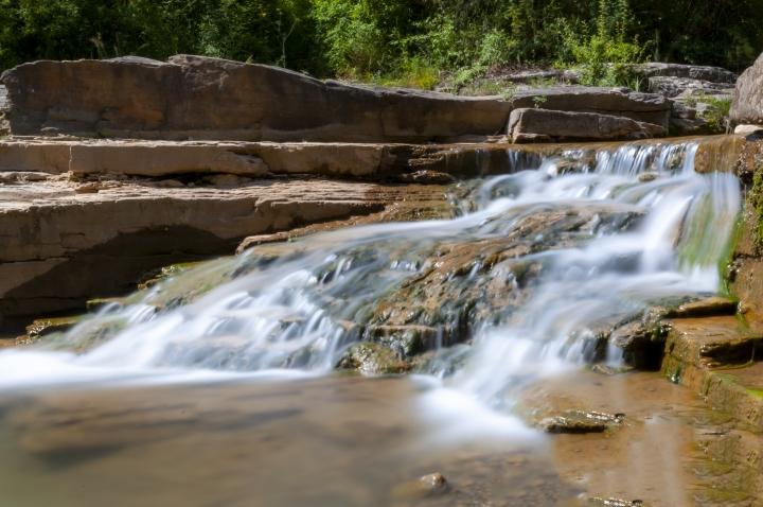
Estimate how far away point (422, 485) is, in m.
3.502
